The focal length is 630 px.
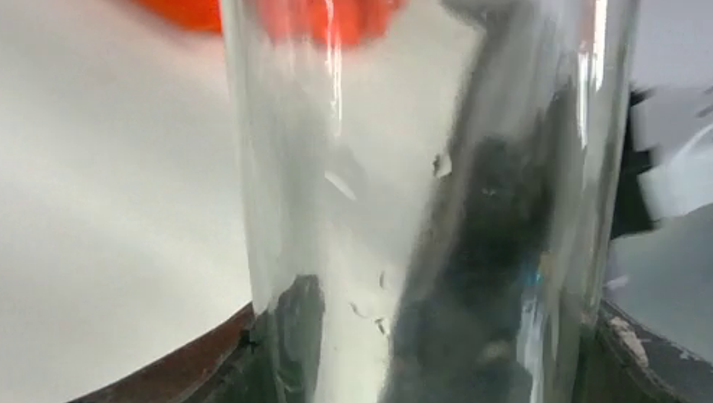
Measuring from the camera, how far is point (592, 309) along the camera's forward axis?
0.352 feet

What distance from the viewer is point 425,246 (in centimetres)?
9.1

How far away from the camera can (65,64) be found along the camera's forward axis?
0.38 meters

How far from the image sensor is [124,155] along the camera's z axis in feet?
1.20

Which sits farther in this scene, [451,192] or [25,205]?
[25,205]

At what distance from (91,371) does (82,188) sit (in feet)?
0.32

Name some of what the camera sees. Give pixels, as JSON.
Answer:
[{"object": "glass", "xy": [423, 148]}]

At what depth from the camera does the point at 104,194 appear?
13.83 inches

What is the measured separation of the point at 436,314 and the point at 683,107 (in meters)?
0.28

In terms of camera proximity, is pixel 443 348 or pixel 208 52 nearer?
pixel 443 348

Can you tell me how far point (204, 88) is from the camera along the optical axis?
0.41 metres

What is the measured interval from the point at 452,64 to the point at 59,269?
0.964ft

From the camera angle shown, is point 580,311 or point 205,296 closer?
point 580,311

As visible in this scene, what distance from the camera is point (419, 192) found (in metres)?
0.09

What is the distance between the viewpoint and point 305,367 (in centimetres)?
10.5

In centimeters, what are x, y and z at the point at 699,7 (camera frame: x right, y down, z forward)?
(34.4, -19.5, 58.7)

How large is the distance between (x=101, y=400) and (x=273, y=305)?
33 mm

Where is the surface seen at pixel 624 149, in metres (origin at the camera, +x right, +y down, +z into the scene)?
(0.145, -0.028, 0.323)
